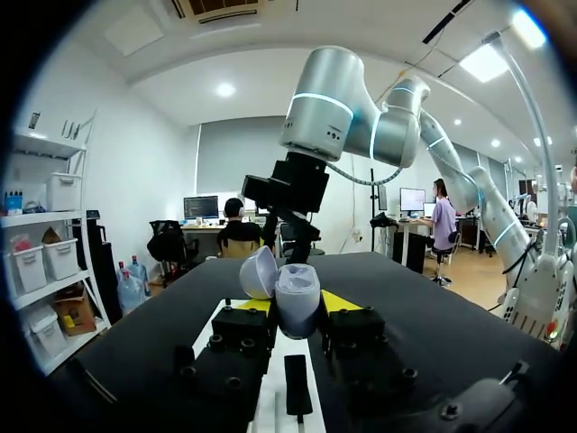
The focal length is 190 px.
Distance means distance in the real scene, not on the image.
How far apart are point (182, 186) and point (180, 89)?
1634 mm

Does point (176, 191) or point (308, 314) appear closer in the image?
point (308, 314)

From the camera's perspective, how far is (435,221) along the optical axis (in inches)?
64.46

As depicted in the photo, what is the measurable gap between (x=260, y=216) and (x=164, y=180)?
1.587 metres

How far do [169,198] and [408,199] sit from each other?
3597 millimetres

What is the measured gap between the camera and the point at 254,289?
0.101 metres

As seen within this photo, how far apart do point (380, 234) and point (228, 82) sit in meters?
2.981

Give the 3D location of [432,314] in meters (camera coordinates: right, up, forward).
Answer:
(0.238, -0.166, 0.241)

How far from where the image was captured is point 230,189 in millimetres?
2817

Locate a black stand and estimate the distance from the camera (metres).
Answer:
[296, 382], 0.129 metres

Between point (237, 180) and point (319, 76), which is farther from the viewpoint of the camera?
point (237, 180)

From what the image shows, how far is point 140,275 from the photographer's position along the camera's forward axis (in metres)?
1.406

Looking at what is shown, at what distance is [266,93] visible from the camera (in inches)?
82.06

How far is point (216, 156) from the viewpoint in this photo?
2.770 meters

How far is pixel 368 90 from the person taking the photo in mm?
1934

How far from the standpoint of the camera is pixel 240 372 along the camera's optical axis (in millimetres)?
49

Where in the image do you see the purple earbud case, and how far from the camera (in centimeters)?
[296,301], 9.4 centimeters

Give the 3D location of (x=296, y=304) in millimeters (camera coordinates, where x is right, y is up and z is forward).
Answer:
(-1, -45, 94)

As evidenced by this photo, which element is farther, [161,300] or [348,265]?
[348,265]
